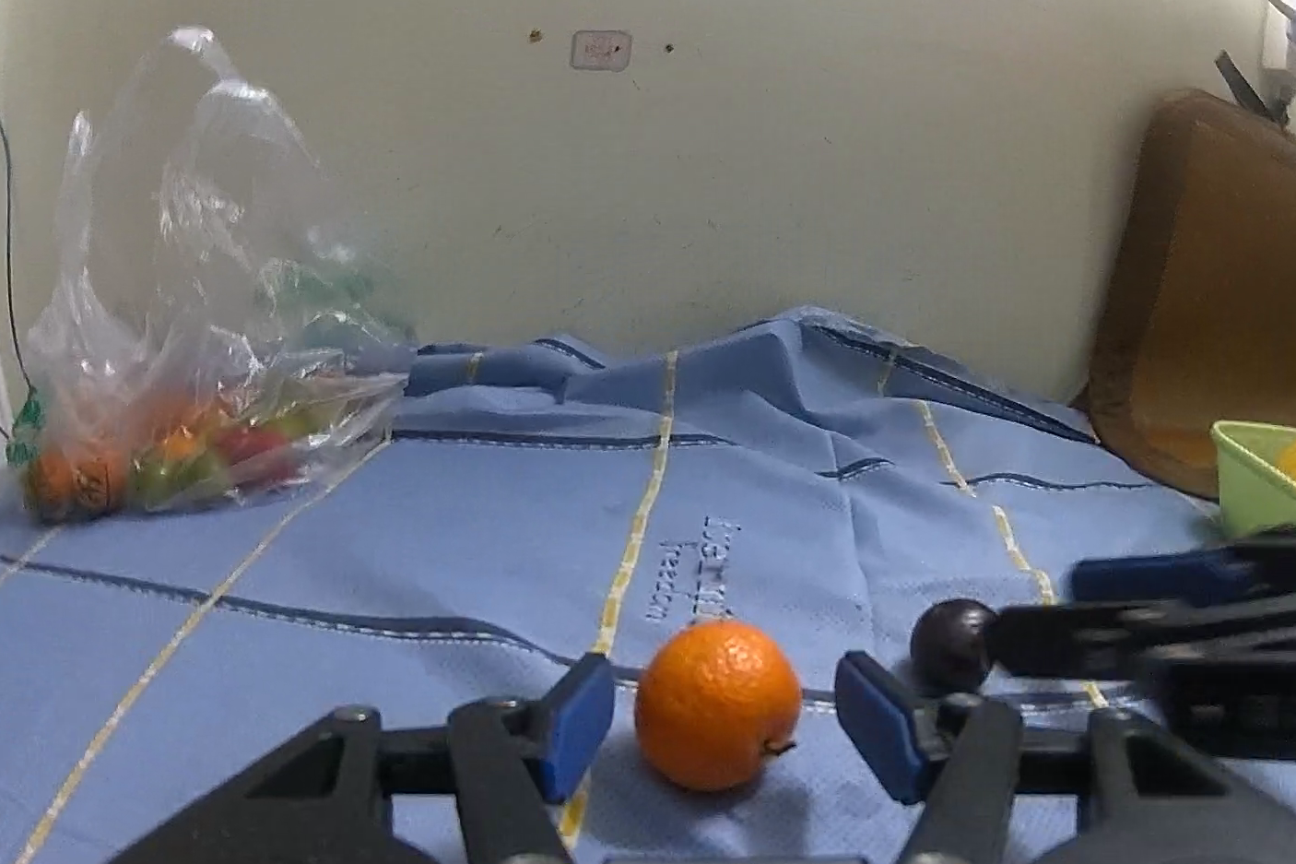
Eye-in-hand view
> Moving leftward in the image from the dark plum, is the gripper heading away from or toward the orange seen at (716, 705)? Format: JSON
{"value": "toward"}
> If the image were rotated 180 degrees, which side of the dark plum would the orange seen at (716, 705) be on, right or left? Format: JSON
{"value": "right"}
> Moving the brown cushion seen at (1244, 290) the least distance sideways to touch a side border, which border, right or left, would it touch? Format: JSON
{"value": "right"}
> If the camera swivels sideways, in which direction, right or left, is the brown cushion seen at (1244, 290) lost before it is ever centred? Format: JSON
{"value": "left"}
